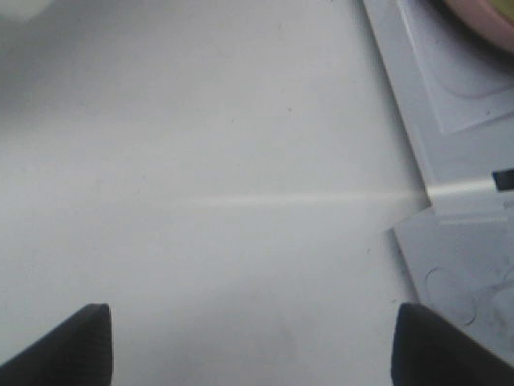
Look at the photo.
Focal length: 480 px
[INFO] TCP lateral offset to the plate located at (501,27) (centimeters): right 13.2
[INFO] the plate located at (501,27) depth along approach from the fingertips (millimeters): 168
